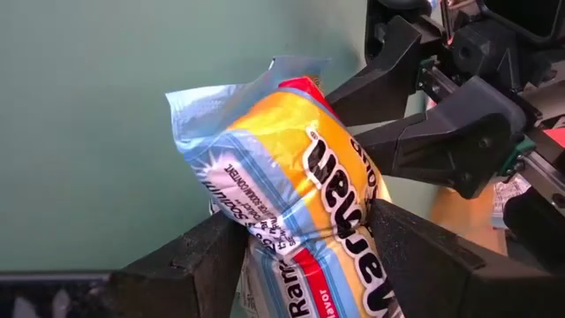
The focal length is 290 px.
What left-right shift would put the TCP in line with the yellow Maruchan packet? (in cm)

0.9 cm left

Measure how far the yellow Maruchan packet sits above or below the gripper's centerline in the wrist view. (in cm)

2.3 cm up

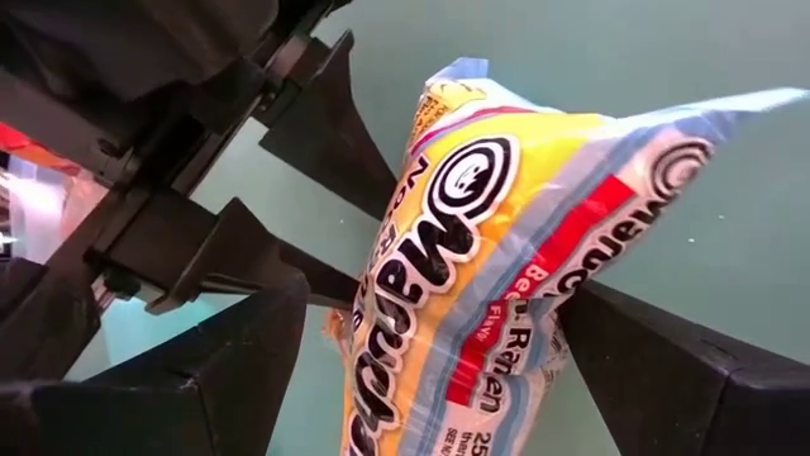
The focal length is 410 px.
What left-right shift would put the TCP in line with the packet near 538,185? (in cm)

1.6 cm right

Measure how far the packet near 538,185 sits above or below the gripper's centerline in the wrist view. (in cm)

3.5 cm up

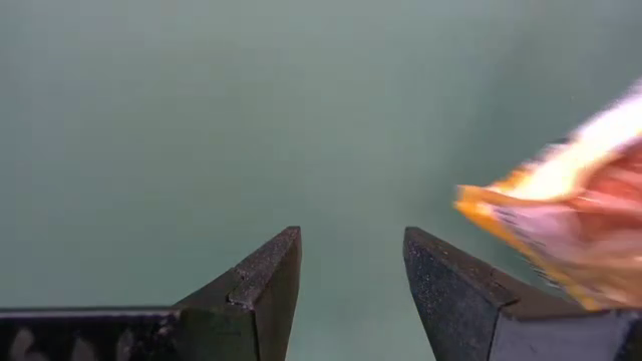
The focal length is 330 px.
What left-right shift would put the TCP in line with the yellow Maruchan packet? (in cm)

5.6 cm right

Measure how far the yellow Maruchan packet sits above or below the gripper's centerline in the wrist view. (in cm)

1.8 cm up

